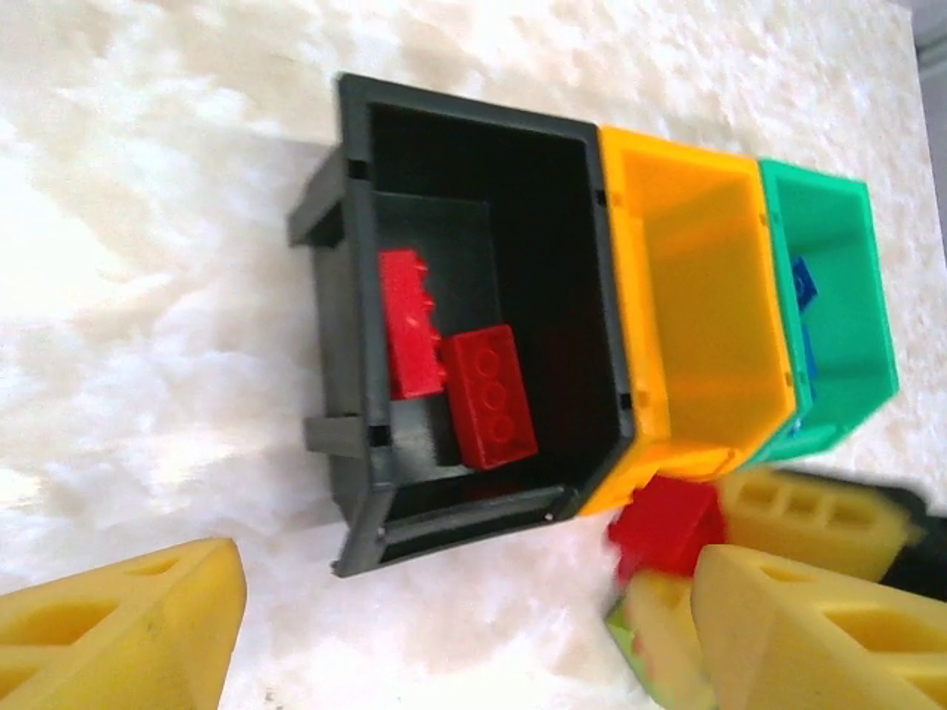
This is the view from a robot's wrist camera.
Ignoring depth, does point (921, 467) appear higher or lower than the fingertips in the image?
higher
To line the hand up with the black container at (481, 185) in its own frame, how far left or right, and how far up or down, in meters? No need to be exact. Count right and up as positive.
[0.01, 0.02]
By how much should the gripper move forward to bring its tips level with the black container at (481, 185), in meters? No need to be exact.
0.23
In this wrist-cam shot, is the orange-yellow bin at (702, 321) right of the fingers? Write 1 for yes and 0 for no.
1
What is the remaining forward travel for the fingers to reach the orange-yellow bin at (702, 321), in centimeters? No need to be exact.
25
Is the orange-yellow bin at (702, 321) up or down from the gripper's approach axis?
down
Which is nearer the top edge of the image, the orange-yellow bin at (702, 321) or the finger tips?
the orange-yellow bin at (702, 321)
